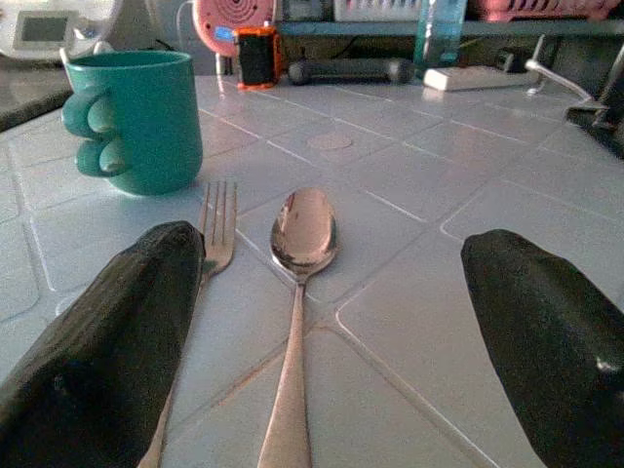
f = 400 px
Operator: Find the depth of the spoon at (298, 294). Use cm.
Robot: The spoon at (298, 294) sits about 19.4 cm away.
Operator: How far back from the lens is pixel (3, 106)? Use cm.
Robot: Somewhere near 51.8 cm.
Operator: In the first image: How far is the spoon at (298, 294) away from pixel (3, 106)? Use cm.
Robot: The distance is about 55.0 cm.
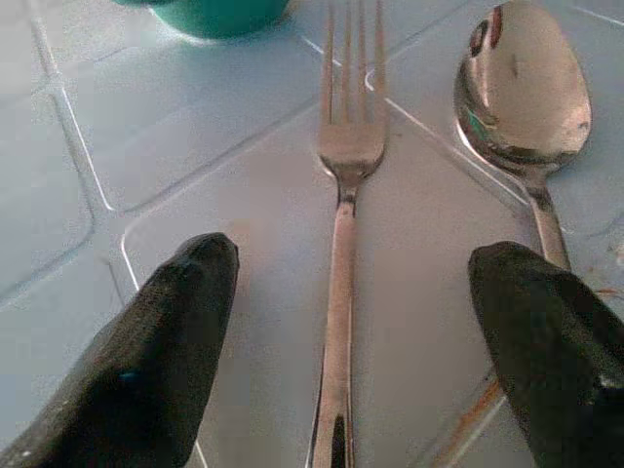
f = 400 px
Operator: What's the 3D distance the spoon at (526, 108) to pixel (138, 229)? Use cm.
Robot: Somewhere around 12.0 cm.
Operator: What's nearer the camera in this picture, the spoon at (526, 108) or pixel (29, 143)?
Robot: The spoon at (526, 108), by the look of it.
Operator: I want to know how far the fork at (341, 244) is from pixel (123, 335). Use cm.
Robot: About 6.0 cm, straight-line.
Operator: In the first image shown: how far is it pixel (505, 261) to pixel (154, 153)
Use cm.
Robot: Close to 23.6 cm.
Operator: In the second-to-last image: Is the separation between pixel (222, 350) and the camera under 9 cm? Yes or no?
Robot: No
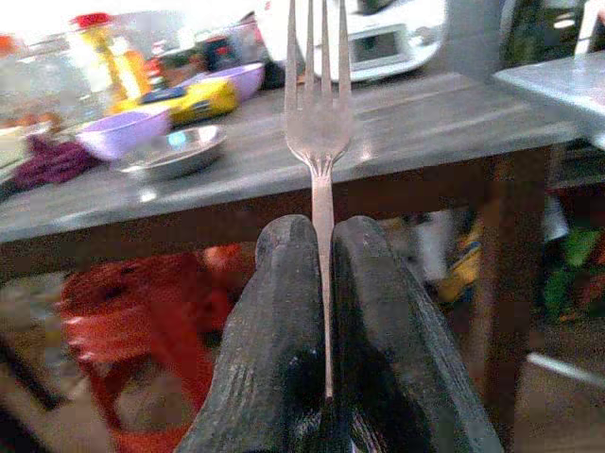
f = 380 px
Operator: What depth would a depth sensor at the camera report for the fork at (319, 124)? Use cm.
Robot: It's 12.8 cm away.
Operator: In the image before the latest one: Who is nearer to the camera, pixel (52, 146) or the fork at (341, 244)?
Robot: The fork at (341, 244) is closer to the camera.
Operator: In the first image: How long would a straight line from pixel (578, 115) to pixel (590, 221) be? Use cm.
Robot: Just about 25.5 cm.
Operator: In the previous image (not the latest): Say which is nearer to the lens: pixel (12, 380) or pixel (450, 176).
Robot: Pixel (12, 380) is closer to the camera.
